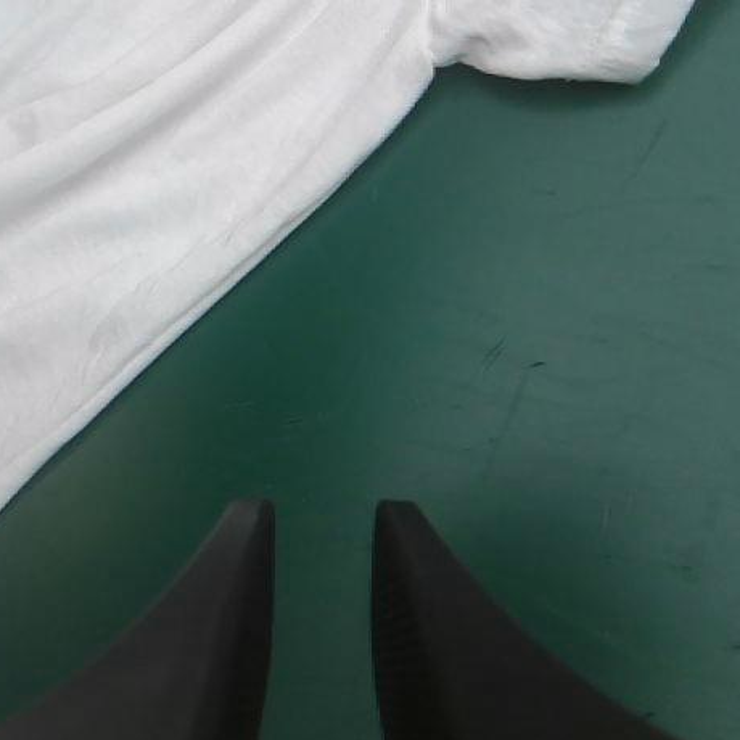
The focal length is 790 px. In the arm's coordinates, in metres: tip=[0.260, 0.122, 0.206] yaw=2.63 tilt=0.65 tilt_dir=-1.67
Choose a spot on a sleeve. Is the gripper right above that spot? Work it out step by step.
Sleeve: pixel (517, 39)
Spot straight below the gripper: (436, 545)
Error right in the picture ≈ 0.030 m
Error up in the picture ≈ 0.159 m
Picture right, in the arm's axes = (cos(yaw), sin(yaw)) = (cos(2.63), sin(2.63)) = (-0.872, 0.490)
Picture up, in the arm's axes = (-sin(yaw), cos(yaw)) = (-0.490, -0.872)
Move = error right × picture right + error up × picture up = 0.030 × (-0.872, 0.490) + 0.159 × (-0.490, -0.872) = (-0.104, -0.124) m
Target = tip + move = (0.260, 0.122) + (-0.104, -0.124) = (0.156, -0.002) m
Distance to move = √((-0.104)² + (-0.124)²) = 0.162 m
Lined up (within 0.02 m)? 0.162 ≥ 0.02, so no
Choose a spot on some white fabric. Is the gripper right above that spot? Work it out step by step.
White fabric: pixel (42, 180)
Spot straight below the gripper: (436, 545)
Error right in the picture ≈ -0.139 m
Error up in the picture ≈ 0.126 m
Picture right, in the arm's axes = (cos(yaw), sin(yaw)) = (cos(2.63), sin(2.63)) = (-0.872, 0.490)
Picture up, in the arm's axes = (-sin(yaw), cos(yaw)) = (-0.490, -0.872)
Move = error right × picture right + error up × picture up = -0.139 × (-0.872, 0.490) + 0.126 × (-0.490, -0.872) = (0.059, -0.178) m
Target = tip + move = (0.260, 0.122) + (0.059, -0.178) = (0.319, -0.056) m
Distance to move = √(0.059² + (-0.178)²) = 0.188 m
Lined up (within 0.02 m)? 0.188 ≥ 0.02, so no
